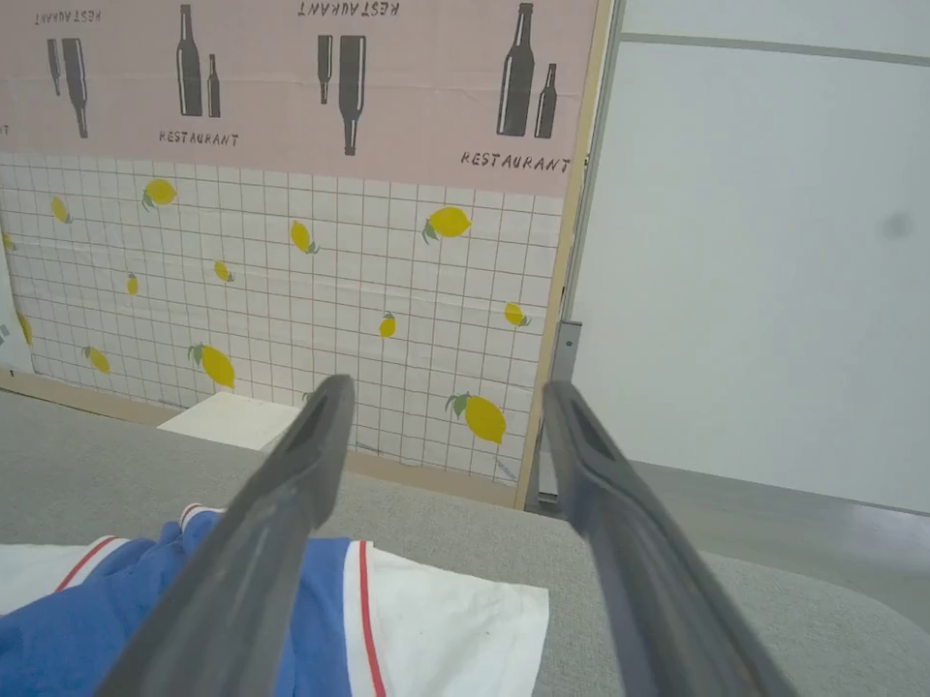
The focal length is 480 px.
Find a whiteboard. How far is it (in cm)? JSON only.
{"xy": [813, 291], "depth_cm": 87.0}
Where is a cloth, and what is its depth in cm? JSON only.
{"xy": [455, 635], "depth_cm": 28.2}
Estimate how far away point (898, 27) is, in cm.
73.7
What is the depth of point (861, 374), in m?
0.886
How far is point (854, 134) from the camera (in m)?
0.789
